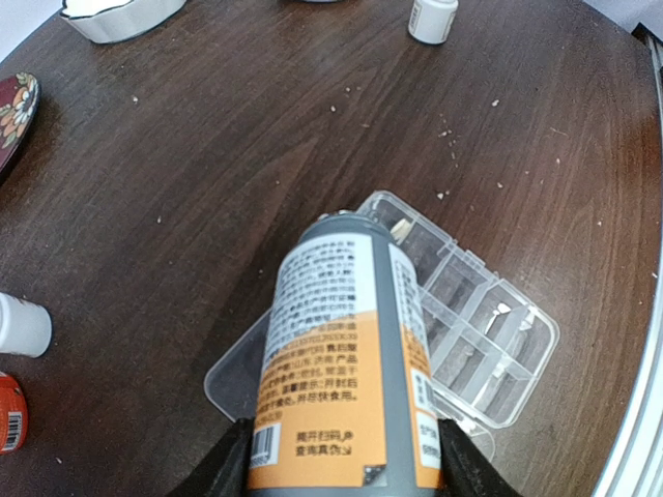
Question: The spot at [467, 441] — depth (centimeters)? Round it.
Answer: 8 cm

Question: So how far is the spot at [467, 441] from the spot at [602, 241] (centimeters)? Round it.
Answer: 20 cm

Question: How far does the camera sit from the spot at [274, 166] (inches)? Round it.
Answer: 8 in

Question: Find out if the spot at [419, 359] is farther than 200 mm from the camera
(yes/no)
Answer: No

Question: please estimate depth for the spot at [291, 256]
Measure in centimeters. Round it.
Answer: 12 cm

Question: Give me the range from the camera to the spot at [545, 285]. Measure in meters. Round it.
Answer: 0.19 m

